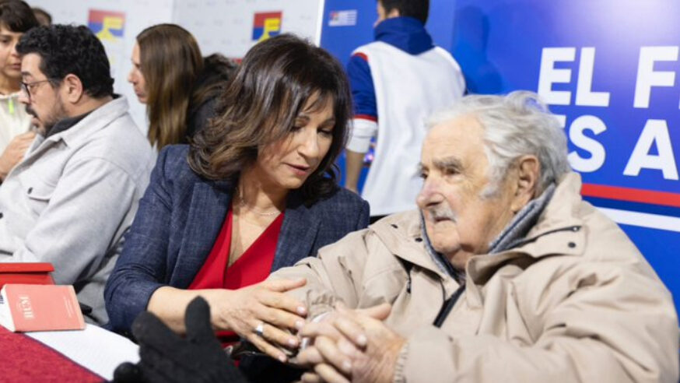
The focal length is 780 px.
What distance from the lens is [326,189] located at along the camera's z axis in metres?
2.55

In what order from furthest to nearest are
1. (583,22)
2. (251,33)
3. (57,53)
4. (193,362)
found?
(251,33), (583,22), (57,53), (193,362)

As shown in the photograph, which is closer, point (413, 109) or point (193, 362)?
point (193, 362)

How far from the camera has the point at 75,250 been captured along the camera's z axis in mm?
2680

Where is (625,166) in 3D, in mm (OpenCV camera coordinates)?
(1347, -116, 3697)

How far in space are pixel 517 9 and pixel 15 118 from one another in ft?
9.19

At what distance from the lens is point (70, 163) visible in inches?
112

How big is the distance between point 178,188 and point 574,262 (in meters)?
1.25

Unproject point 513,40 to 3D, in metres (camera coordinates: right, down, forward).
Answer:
(0.93, -0.81, 4.19)

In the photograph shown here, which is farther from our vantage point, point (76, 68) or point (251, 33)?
point (251, 33)

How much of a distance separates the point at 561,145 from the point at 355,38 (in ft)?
11.4

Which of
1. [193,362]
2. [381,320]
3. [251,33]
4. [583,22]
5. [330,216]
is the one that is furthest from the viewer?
[251,33]

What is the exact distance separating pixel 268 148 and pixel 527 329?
39.8 inches

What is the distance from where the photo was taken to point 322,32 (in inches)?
215

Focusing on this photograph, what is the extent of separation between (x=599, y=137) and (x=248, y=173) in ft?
6.64

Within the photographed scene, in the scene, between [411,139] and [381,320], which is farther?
[411,139]

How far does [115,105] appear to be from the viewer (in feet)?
10.1

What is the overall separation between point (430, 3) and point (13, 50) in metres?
2.40

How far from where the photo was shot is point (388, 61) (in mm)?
4113

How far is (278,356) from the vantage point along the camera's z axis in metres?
1.84

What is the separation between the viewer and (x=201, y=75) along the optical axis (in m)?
4.25

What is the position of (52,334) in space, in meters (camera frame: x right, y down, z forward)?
(-0.68, 0.34, 1.84)

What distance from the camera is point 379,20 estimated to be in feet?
14.3
